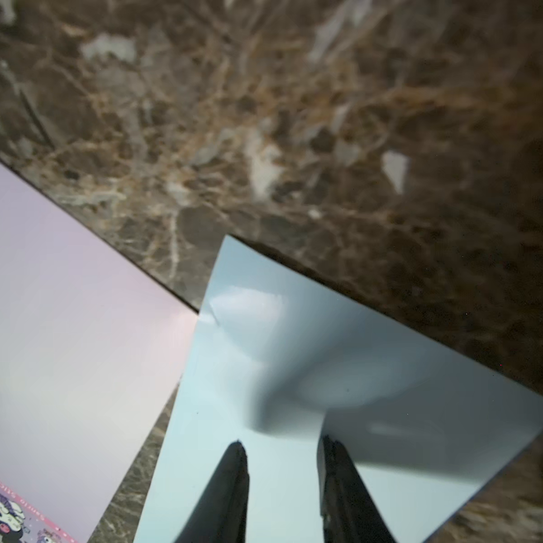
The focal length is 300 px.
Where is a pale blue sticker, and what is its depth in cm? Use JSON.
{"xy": [345, 358], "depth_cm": 8.6}
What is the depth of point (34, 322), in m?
0.116
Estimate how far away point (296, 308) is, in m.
0.085
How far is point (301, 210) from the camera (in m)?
0.076
